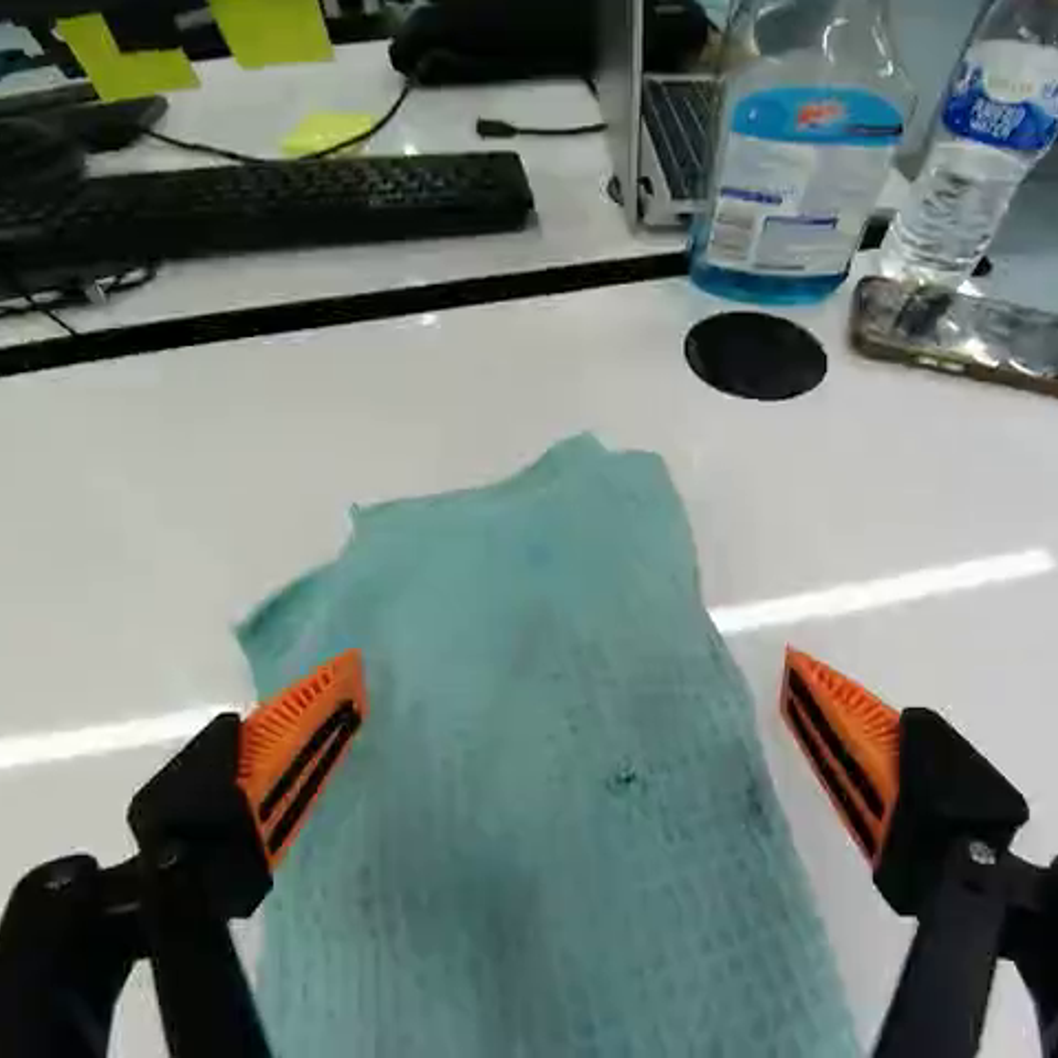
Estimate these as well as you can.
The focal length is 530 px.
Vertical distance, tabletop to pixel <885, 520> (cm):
0.0
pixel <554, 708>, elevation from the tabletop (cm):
3.1
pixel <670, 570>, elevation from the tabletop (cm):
2.9
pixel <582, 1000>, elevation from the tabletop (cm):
3.1
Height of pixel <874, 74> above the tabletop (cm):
12.5
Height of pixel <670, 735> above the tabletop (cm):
3.2
